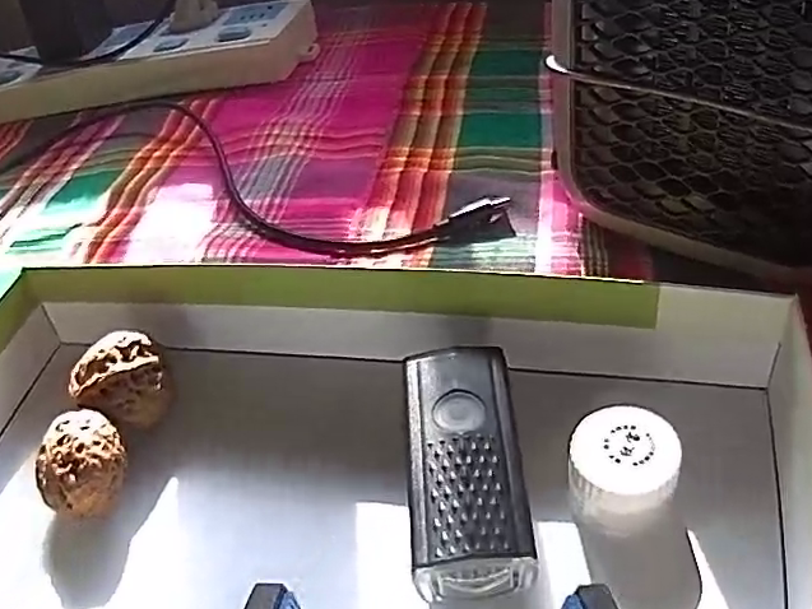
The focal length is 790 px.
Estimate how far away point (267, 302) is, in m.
0.227
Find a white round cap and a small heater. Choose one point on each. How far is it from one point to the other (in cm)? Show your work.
White round cap: pixel (622, 447), depth: about 18.1 cm
Small heater: pixel (743, 17), depth: about 18.2 cm
Offset across the image: about 12.3 cm
Depth offset = 18.2 - 18.1 = 0.1 cm
Straight-line distance = sqrt(offset across the image^2 + depth offset^2) = sqrt(12.3^2 + 0.1^2) = 12.3 cm
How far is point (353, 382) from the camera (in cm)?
22.9
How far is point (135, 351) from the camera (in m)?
0.217
